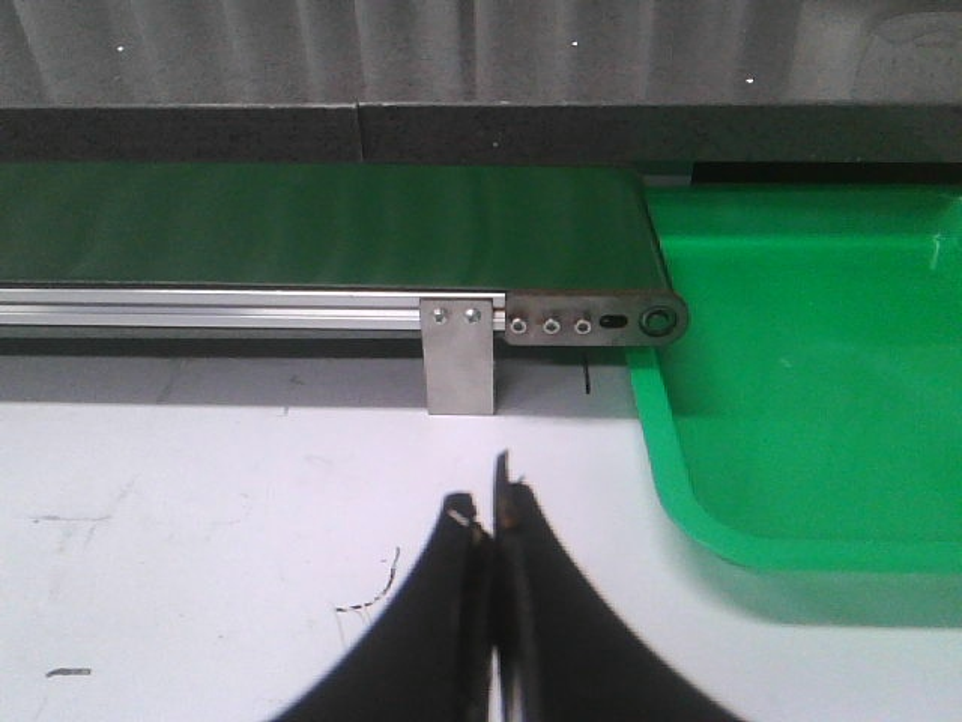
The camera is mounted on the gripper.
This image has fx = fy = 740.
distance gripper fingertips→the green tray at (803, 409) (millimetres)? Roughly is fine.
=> 293 millimetres
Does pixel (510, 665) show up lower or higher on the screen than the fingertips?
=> lower
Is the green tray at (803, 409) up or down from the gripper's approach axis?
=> down
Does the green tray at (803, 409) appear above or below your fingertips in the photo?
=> above
